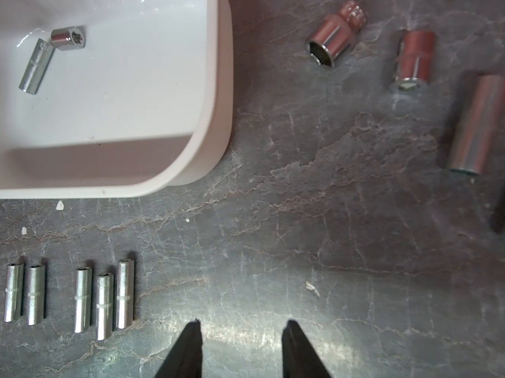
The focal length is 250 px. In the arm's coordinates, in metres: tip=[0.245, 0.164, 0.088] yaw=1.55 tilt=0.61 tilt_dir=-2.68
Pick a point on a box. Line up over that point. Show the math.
Box: at (214, 89)
Where the gripper would land: (276, 283)
Offset right in the image ≈ -0.017 m
Offset up in the image ≈ 0.097 m
Image right, in the arm's axes = (cos(yaw), sin(yaw)) = (cos(1.55), sin(1.55)) = (0.021, 1.000)
Image up, in the arm's axes = (-sin(yaw), cos(yaw)) = (-1.000, 0.021)
Move = offset right × image right + offset up × image up = -0.017 × (0.021, 1.000) + 0.097 × (-1.000, 0.021) = (-0.097, -0.015) m
Target = tip + move = (0.245, 0.164) + (-0.097, -0.015) = (0.148, 0.149) m
Distance to move = √((-0.097)² + (-0.015)²) = 0.098 m
Lined up before moving (within 0.02 m)? 0.098 ≥ 0.02, so no
